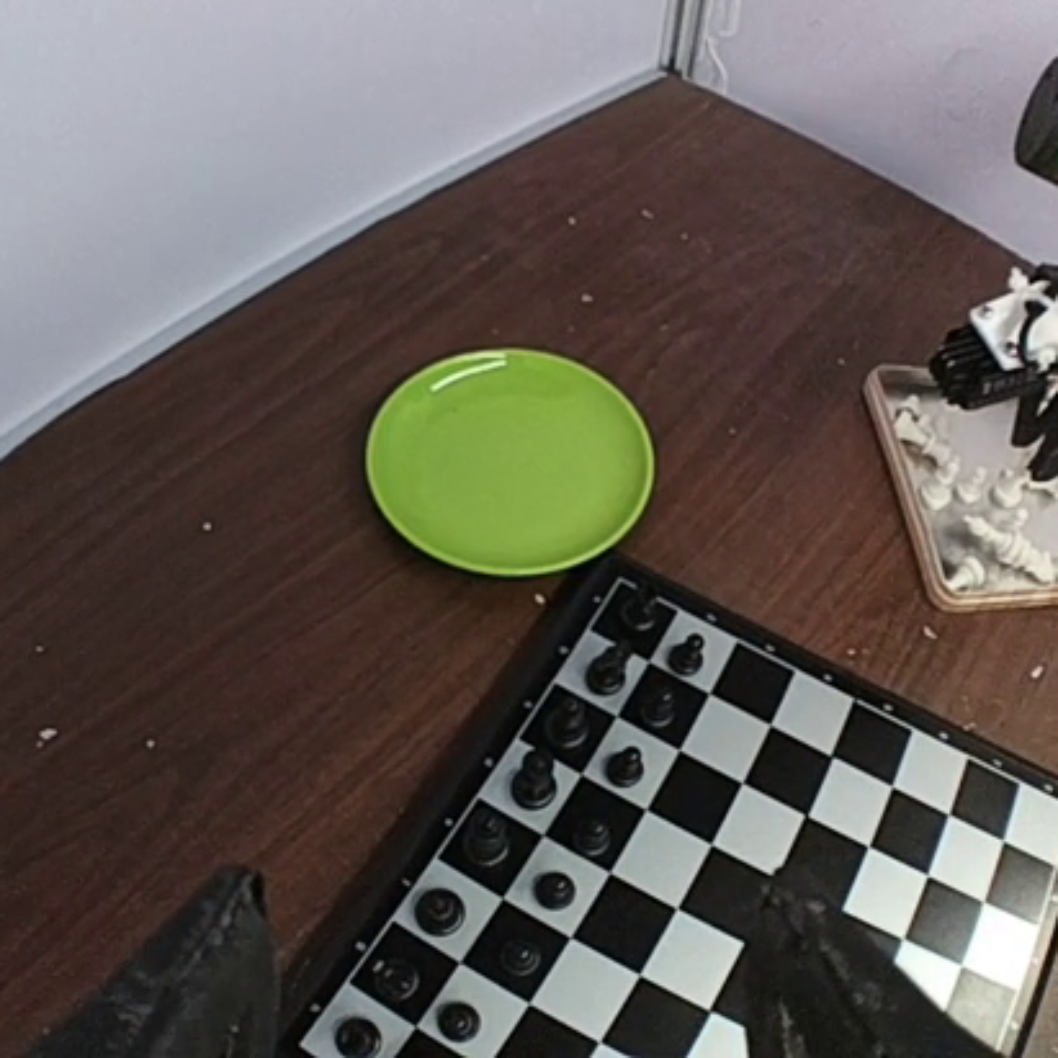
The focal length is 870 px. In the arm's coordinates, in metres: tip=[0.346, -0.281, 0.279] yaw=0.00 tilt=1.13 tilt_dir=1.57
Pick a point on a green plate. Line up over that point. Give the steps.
Green plate: at (510, 459)
Where the gripper would land: (501, 1029)
Offset right in the picture ≈ 0.002 m
Offset up in the picture ≈ 0.285 m
Picture right, in the arm's axes = (cos(yaw), sin(yaw)) = (cos(0.00), sin(0.00)) = (1.000, 0.000)
Picture up, in the arm's axes = (-sin(yaw), cos(yaw)) = (0.000, 1.000)
Move = offset right × picture right + offset up × picture up = 0.002 × (1.000, 0.000) + 0.285 × (0.000, 1.000) = (0.002, 0.285) m
Goal = tip + move = (0.346, -0.281) + (0.002, 0.285) = (0.348, 0.004) m
Length of the move = √(0.002² + 0.285²) = 0.285 m
Lined up to begin with (within 0.02 m)? 0.285 ≥ 0.02, so no
